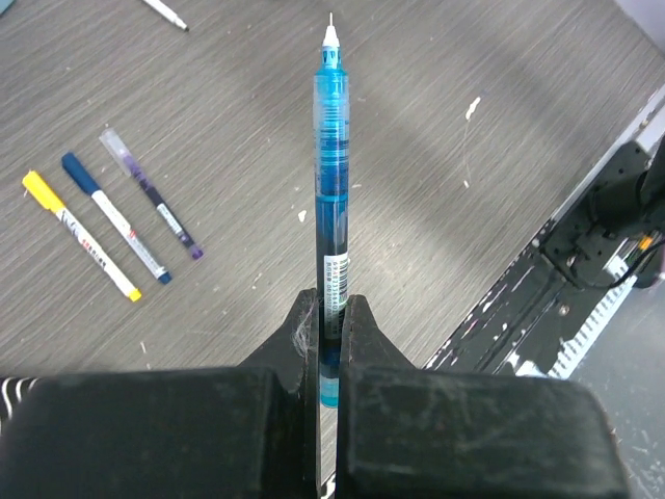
Between the spot at pixel (86, 203) and the spot at pixel (639, 316), the one closer to the camera is the spot at pixel (86, 203).
Between the spot at pixel (318, 95) and the spot at pixel (402, 21), the one closer to the camera is the spot at pixel (318, 95).
Between the spot at pixel (548, 176) and the spot at pixel (300, 203), the one closer to the camera is the spot at pixel (300, 203).
The camera sees the spot at pixel (241, 61) at a depth of 406 mm.
The spot at pixel (402, 21) lies at a distance from the spot at pixel (318, 95) of about 420 mm.
